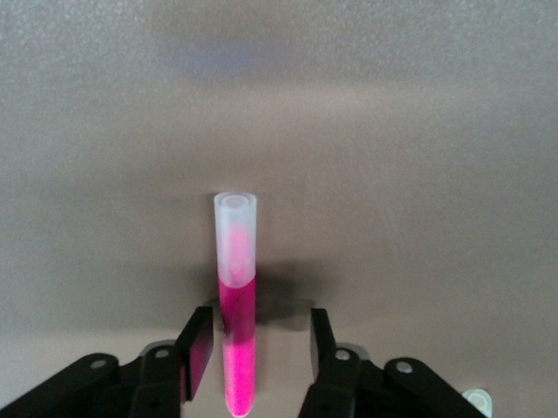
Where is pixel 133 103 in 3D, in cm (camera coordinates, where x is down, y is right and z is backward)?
(-3.6, -4.9, -11.1)

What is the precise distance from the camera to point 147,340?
0.558 ft

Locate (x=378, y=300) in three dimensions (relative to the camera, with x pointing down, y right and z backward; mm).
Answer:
(42, 46, -160)

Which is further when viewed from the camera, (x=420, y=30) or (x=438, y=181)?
(x=438, y=181)

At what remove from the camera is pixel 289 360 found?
18.1cm

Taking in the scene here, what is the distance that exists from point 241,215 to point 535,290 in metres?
0.15

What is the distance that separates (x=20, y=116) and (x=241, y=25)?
0.262 ft

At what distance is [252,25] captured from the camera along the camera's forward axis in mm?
101

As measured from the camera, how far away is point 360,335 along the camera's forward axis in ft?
0.57

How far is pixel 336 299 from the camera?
0.523 ft

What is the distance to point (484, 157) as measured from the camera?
12.5 centimetres

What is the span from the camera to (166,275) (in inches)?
5.87

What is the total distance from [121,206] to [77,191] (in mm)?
17

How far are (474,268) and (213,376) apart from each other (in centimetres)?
14.5

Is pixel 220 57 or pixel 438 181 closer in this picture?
pixel 220 57

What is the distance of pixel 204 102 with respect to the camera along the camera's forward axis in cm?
11.2

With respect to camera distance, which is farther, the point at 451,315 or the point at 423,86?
the point at 451,315

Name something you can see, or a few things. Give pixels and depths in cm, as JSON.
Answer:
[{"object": "pink marker", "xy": [237, 305], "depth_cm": 14.5}]
